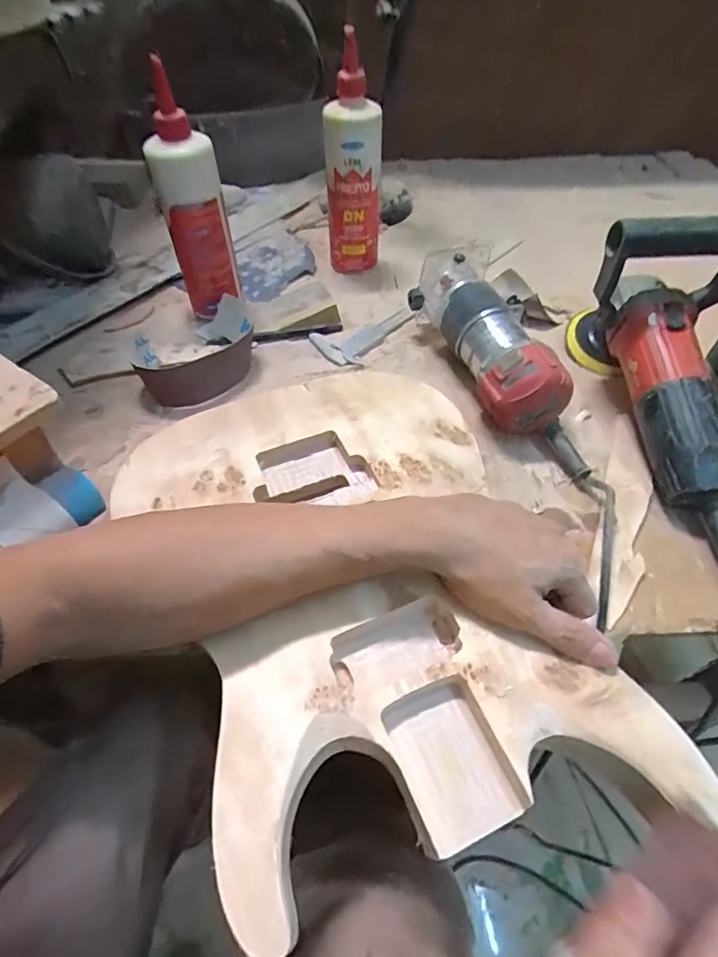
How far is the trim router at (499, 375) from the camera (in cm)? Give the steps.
Opposite edges: (427, 256), (587, 477)
Real span: about 27.7 cm
Span in pixels = sqrt((587 - 427)^2 + (477 - 256)^2) = 273 px
Focal length: about 500 px
Distance = focal length * real span / span in pixels = 500 * 27.7 / 273 = 50.7 cm
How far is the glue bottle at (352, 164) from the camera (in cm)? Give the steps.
Opposite edges: (353, 26), (352, 274)
Real span: about 30.4 cm
Span in pixels = sqrt((353 - 352)^2 + (274 - 26)^2) = 248 px
Distance = focal length * real span / span in pixels = 500 * 30.4 / 248 = 61.3 cm
